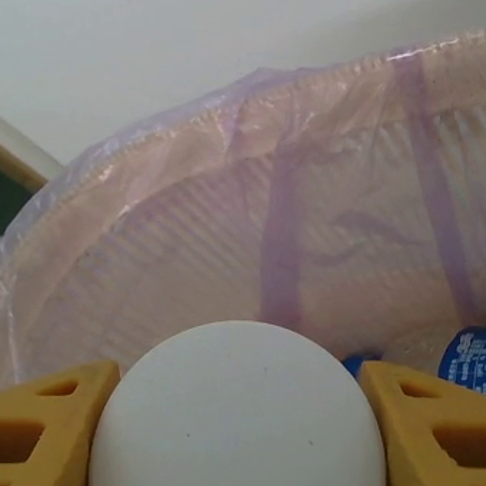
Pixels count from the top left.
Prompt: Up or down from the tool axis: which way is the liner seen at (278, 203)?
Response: down

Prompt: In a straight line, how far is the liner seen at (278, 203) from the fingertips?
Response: about 111 mm

